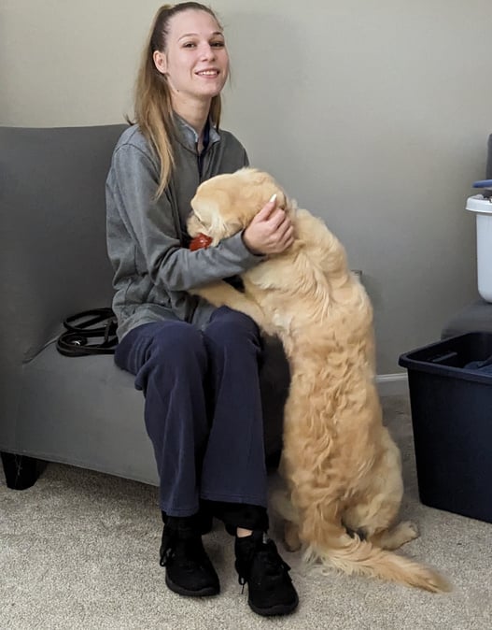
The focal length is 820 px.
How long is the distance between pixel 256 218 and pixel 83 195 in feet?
2.03

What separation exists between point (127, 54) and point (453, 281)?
4.19ft

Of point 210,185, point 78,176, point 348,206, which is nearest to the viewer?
point 210,185

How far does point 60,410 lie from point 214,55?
2.84 feet

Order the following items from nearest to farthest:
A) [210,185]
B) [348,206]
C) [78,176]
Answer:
[210,185]
[78,176]
[348,206]

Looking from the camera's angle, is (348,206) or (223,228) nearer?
(223,228)

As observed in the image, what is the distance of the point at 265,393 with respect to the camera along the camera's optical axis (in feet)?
5.96

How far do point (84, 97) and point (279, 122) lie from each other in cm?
58

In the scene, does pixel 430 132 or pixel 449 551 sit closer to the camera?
pixel 449 551

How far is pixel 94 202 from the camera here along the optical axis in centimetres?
206

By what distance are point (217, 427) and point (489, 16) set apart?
173 centimetres

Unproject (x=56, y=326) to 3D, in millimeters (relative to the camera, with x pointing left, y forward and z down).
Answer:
(464, 2012, 29)

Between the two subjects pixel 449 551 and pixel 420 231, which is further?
pixel 420 231

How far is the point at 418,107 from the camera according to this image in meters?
2.59

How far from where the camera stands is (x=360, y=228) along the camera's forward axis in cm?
261

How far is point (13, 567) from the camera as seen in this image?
1702 mm

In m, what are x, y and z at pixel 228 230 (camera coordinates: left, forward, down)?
(0.04, 1.64, -0.17)

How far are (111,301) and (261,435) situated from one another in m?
0.68

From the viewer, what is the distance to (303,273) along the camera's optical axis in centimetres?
163

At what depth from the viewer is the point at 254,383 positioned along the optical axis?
1635 millimetres

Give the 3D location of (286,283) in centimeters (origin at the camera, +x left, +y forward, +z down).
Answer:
(-8, 164, -6)

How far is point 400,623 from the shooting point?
4.96 ft

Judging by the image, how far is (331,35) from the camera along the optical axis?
2445mm
